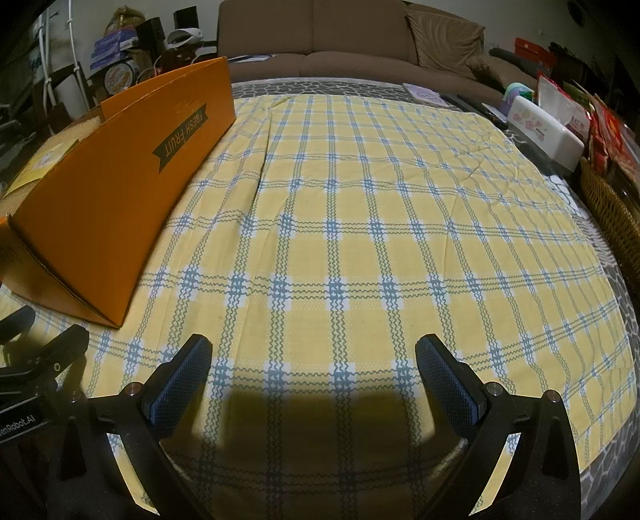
Prompt: Depth reading at pixel (109, 278) in mm?
Response: ~99 mm

Prompt: I want to know how far the yellow checked tablecloth at pixel (360, 248) is from the camera. Report lengths in mm.
Response: ~135 mm

Prompt: Pixel (185, 268) is how far from the camera in mm?
Response: ~125 mm

Prompt: Pixel (524, 285) is how far from the camera in mm?
Response: ~118 mm

